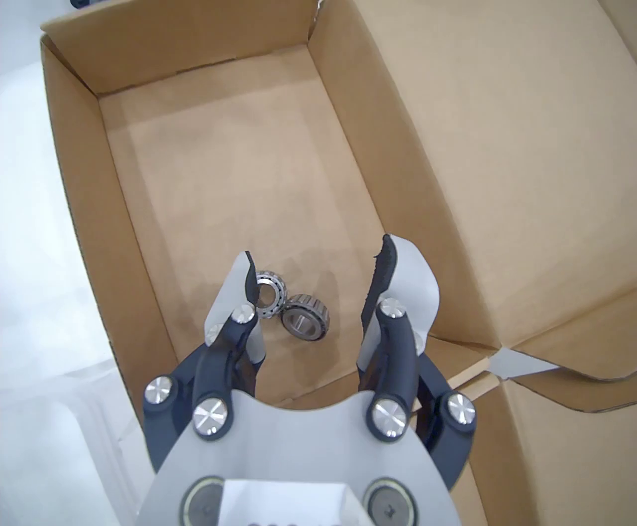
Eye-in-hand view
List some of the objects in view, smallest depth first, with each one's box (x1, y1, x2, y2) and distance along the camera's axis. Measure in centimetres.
- brown cardboard box: [42, 0, 637, 526]; 15.1 cm
- metal roller bearing: [281, 294, 329, 341]; 16.9 cm
- metal roller bearing: [256, 270, 287, 318]; 18.8 cm

